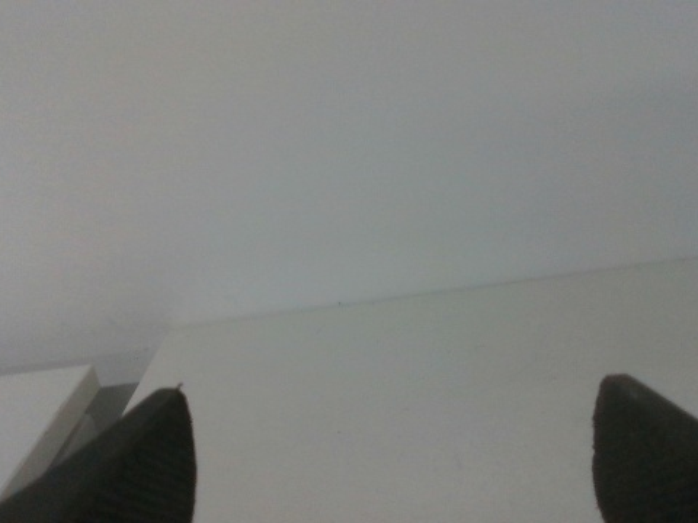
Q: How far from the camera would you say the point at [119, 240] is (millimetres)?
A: 655 millimetres
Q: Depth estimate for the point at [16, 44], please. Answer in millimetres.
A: 585 millimetres
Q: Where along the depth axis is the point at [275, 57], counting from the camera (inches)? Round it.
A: 23 inches
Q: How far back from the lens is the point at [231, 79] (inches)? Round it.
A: 23 inches
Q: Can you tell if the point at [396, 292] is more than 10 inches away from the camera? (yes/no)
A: yes
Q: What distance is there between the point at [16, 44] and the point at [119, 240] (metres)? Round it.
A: 0.19 metres
